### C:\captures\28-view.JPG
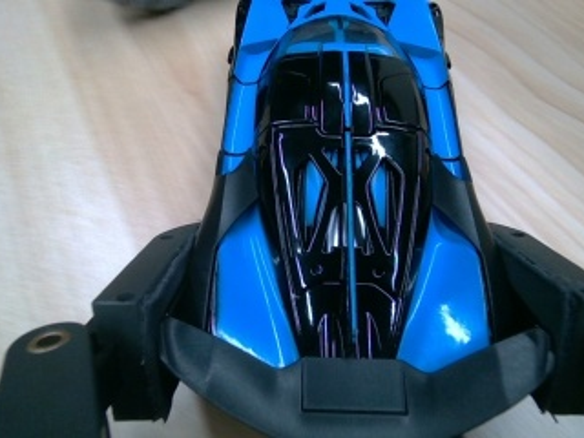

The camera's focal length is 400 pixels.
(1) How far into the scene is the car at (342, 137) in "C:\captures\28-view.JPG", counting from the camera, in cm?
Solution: 7.9 centimetres
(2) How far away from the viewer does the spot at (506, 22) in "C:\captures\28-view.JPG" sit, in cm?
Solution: 16.2 centimetres
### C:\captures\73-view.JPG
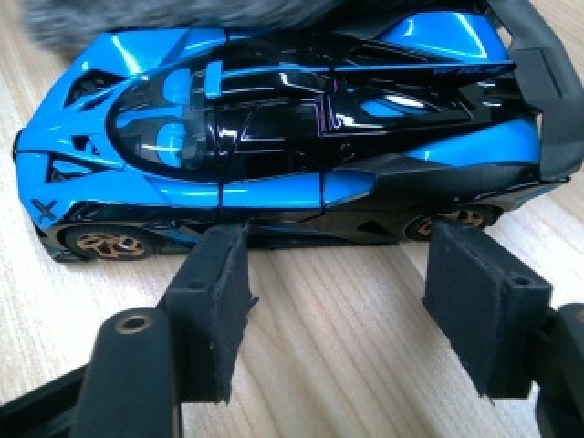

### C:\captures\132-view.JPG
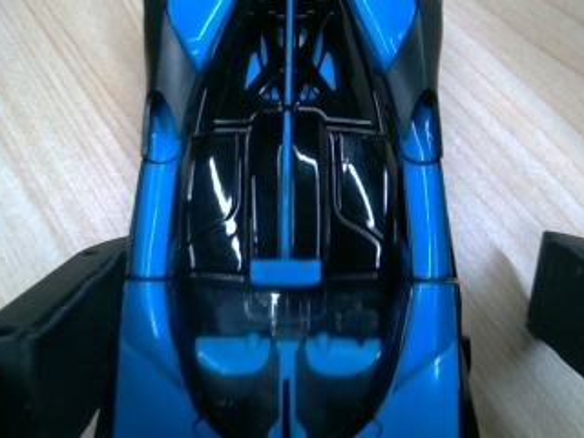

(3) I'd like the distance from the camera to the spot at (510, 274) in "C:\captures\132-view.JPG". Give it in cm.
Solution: 9.7 centimetres
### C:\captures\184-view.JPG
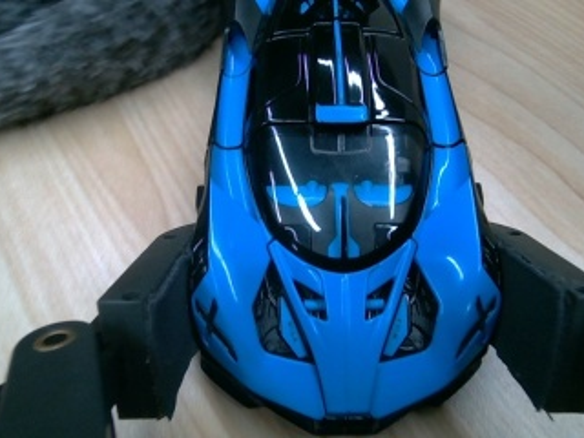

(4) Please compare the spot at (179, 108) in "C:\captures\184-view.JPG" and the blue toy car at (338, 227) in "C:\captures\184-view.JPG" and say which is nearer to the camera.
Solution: the blue toy car at (338, 227) in "C:\captures\184-view.JPG"
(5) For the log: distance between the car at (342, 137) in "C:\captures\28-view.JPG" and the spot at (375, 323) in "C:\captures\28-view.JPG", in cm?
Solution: 3.6 centimetres
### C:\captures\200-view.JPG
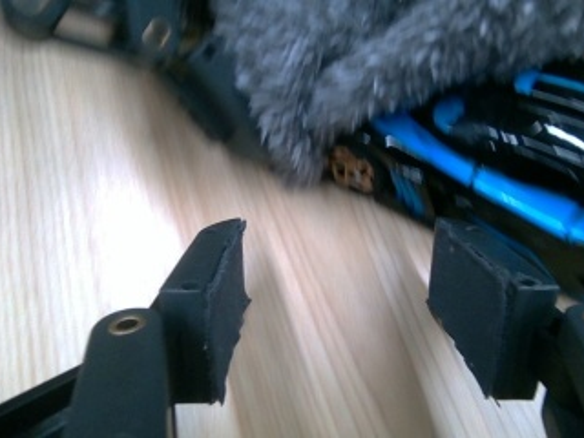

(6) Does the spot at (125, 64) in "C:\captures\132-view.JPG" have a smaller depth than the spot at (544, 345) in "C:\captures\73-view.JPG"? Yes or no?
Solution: no
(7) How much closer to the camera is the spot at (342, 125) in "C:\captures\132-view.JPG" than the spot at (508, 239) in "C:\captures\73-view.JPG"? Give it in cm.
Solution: 4.2 centimetres
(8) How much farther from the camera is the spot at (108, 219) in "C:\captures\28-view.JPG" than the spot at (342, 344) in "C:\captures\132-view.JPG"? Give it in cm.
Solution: 5.4 centimetres
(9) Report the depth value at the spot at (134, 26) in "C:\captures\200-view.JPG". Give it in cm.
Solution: 8.6 centimetres
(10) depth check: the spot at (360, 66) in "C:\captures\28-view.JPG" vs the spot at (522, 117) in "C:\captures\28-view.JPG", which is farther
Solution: the spot at (522, 117) in "C:\captures\28-view.JPG"
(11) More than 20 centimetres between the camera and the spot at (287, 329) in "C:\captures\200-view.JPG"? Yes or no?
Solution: no
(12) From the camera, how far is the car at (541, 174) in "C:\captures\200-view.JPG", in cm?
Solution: 9.7 centimetres
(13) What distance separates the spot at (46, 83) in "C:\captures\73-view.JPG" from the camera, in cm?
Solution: 14.7 centimetres
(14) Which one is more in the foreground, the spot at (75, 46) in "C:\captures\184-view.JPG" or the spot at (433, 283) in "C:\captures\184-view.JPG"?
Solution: the spot at (433, 283) in "C:\captures\184-view.JPG"
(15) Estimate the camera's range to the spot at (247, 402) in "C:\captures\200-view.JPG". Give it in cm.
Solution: 9.8 centimetres
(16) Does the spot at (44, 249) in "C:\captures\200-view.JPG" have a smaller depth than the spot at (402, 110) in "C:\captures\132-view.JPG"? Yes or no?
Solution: no
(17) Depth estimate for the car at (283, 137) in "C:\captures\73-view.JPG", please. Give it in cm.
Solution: 8.3 centimetres
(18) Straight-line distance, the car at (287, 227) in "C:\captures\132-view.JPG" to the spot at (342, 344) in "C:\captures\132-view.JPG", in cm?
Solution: 2.2 centimetres
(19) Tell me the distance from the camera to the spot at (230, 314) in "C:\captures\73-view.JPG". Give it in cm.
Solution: 7.4 centimetres
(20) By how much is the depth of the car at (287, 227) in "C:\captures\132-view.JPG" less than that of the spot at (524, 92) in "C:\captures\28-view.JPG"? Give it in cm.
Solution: 7.5 centimetres
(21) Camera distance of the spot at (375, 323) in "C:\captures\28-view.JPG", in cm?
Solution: 7.0 centimetres
